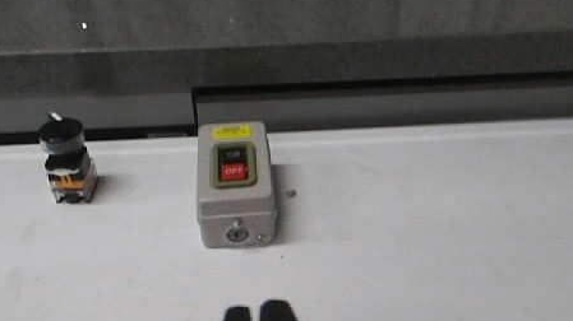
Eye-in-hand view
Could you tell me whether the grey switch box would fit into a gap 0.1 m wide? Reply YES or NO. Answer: YES
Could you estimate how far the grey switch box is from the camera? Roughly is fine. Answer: 0.46 m
